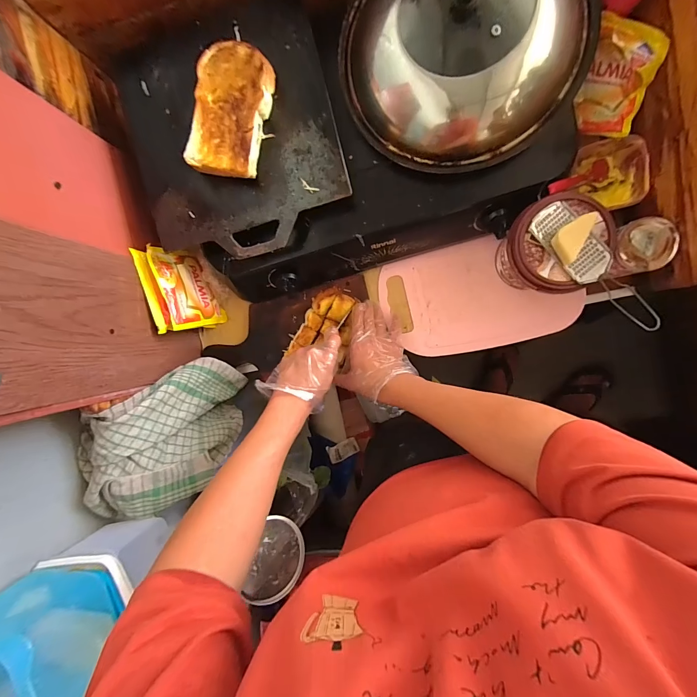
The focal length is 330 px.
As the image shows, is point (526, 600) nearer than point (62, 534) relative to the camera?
Yes

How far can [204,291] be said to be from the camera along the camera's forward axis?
610mm

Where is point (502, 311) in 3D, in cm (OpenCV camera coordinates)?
(28.0, -6.6, 60.4)

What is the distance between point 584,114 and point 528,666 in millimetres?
675

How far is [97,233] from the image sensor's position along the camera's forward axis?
1.545 feet

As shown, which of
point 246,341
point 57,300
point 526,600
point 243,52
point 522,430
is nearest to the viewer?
point 526,600

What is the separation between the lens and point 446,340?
609 mm

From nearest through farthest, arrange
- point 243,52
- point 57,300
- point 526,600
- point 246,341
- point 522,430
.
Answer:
point 526,600
point 522,430
point 57,300
point 243,52
point 246,341

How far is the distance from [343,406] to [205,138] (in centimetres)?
90.8

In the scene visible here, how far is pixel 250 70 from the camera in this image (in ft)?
1.419

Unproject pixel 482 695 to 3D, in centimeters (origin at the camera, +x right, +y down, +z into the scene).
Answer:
(6.6, 17.3, 16.6)

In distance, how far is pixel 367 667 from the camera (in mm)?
198

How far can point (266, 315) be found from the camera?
2.124ft

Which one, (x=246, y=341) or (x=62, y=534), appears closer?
(x=62, y=534)

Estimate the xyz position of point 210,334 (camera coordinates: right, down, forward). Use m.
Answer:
(-0.275, -0.027, 0.662)

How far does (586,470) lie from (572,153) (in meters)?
0.460

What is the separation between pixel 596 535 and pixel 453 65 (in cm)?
59.2

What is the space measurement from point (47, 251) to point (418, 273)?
1.716 ft

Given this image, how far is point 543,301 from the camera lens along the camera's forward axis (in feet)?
1.936

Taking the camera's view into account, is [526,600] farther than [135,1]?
No

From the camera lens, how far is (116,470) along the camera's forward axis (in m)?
0.460

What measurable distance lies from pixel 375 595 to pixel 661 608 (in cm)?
17.8

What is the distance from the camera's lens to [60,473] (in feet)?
1.574
